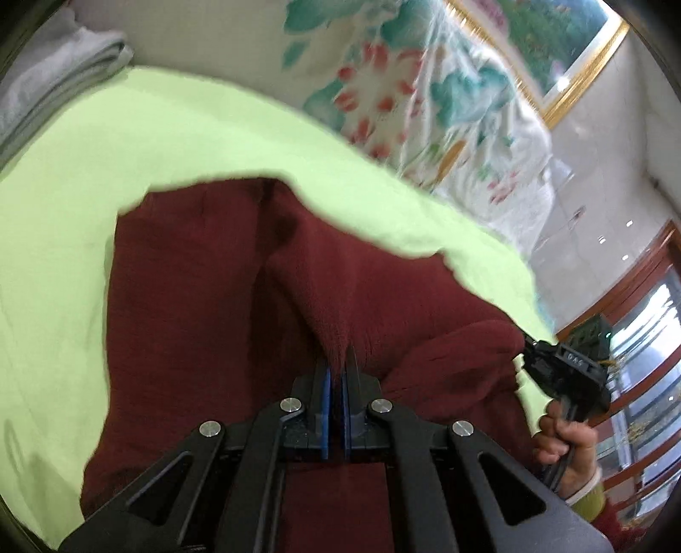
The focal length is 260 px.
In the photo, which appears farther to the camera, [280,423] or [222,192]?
[222,192]

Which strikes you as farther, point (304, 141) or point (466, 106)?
point (466, 106)

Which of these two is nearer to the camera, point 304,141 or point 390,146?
point 304,141

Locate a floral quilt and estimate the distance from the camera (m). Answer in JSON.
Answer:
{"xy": [404, 85], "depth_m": 0.333}

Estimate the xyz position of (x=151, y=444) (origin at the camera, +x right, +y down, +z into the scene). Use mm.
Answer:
(-91, 76, 90)

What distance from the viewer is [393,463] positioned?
0.181 feet

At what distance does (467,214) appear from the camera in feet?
2.017

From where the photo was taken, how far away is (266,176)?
0.233m

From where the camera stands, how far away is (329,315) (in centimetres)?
13.1

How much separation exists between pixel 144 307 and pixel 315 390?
11.2cm

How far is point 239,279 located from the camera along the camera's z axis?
0.561 ft

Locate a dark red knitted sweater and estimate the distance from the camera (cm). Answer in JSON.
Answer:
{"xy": [191, 297], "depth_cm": 14.5}

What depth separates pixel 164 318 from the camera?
5.09 inches

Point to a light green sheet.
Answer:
(127, 141)

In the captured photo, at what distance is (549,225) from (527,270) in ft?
2.386

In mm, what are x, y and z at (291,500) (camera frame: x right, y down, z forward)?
(-25, 123, 117)

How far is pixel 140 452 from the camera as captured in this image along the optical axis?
0.281ft

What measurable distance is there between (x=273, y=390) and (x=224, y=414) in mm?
32

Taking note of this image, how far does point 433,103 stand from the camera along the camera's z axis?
375 millimetres

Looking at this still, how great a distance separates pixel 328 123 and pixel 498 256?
0.566 metres
